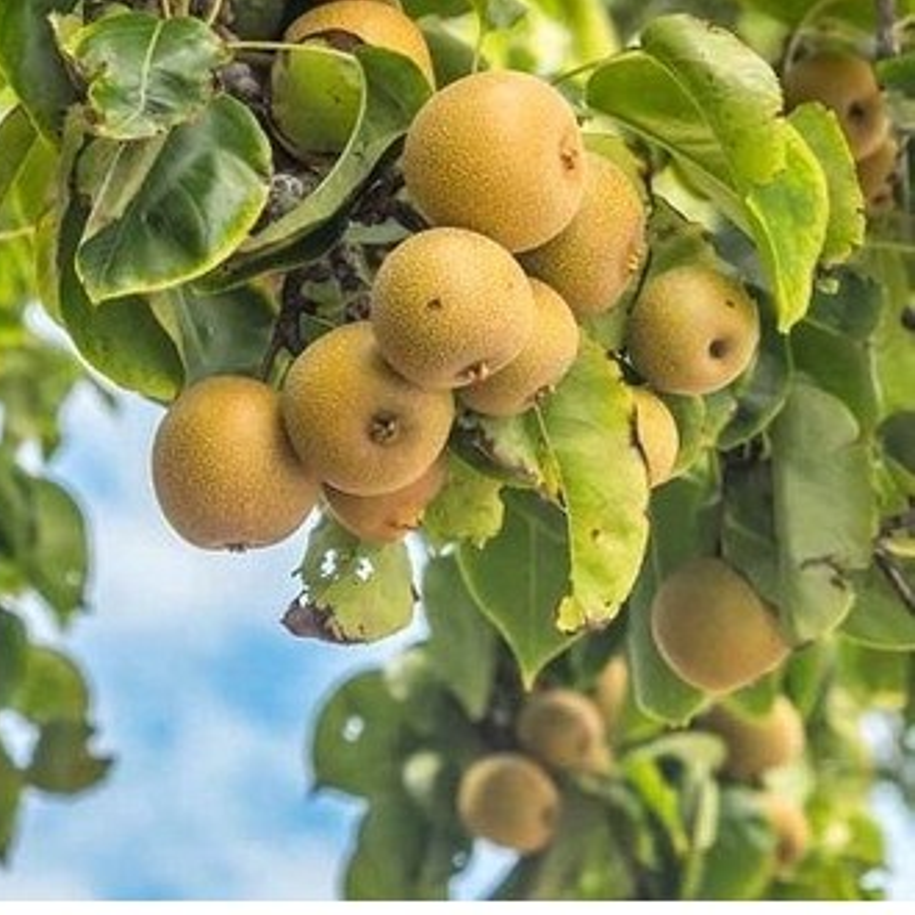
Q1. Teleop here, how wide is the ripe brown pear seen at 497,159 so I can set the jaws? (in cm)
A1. Maybe 6.1 cm.

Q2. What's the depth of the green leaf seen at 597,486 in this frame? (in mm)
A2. Around 1429 mm.

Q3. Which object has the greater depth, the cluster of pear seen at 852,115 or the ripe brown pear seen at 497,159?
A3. The cluster of pear sits farther back.

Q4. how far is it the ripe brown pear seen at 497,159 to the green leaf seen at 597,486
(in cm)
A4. About 12.7 cm.

